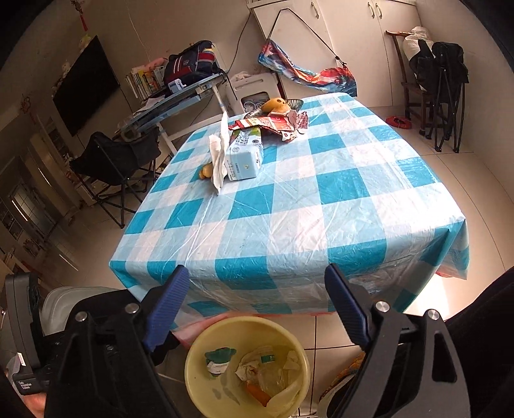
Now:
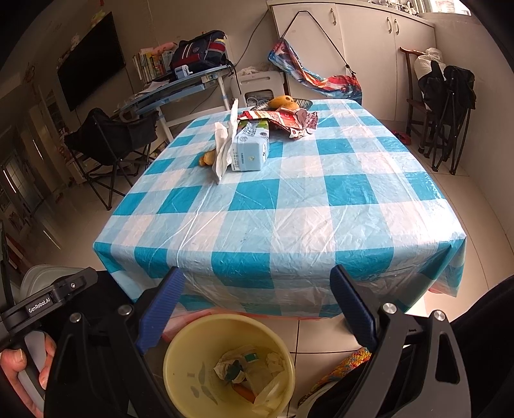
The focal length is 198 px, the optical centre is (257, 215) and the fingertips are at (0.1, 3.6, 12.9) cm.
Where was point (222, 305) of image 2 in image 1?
[235, 308]
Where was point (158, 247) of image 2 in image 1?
[168, 259]
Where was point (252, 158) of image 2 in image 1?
[246, 167]
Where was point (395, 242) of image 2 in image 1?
[388, 234]
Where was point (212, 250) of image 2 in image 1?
[215, 257]
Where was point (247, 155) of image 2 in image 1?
[241, 164]
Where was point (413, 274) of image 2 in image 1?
[414, 262]
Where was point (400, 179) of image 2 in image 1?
[392, 168]
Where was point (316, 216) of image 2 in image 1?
[309, 216]
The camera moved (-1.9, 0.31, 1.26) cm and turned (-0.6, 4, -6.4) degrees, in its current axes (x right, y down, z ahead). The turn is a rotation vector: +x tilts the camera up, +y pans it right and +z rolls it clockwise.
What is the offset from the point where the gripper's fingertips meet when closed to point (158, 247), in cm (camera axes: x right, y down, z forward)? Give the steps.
In image 1: (168, 259)
Lens distortion: too large to triangulate
Depth by eye ≈ 19.9 cm
Right of the camera ≈ -10.9 cm
Down from the camera ≈ 3.5 cm
From the fingertips = (right, down, depth) - fingertips = (-10.9, 3.5, 19.9) - (0.1, 3.6, 12.9) = (-11.0, -0.1, 7.0) cm
Is that point where the fingertips would close? no
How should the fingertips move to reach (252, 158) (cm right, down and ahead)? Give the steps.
In image 1: (246, 167)
Lens distortion: small
Without the rotation = (246, 167) rotated by (0.6, -4, 6.4) degrees = (238, 163)
Disparity in x = 238 - 252 = -14 px
Pixels from centre = 238 - 257 = -19 px
Depth = (focal length · move right - pixels from centre · move ahead) / disparity = (198 · (-1.9) - (-19) · 1.26) / (-14) = (-376.2 - (-23.94)) / (-14) = -352.26 / (-14) = 25.2 cm
Right of the camera ≈ -0.6 cm
Down from the camera ≈ -7.4 cm
From the fingertips = (right, down, depth) - fingertips = (-0.6, -7.4, 25.2) - (0.1, 3.6, 12.9) = (-0.7, -11.0, 12.3) cm
Is that point where the fingertips would close? no
